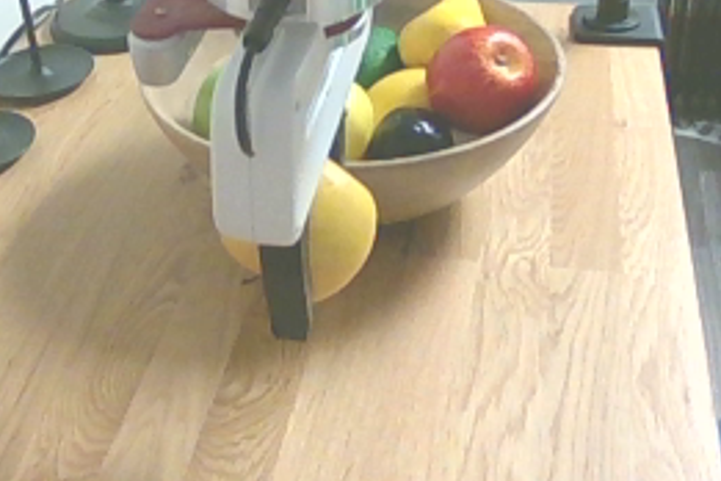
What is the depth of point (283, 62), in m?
0.44
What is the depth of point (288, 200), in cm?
44.2
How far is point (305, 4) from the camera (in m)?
0.46
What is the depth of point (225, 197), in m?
0.45
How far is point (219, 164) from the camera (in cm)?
44.1
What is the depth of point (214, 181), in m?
0.45
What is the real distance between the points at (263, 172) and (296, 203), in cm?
2.1
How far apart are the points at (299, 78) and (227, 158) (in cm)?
4.3
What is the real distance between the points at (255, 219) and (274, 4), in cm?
8.8
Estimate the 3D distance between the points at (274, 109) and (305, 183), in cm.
4.7
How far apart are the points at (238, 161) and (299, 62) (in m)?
0.05
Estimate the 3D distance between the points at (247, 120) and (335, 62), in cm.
10.1
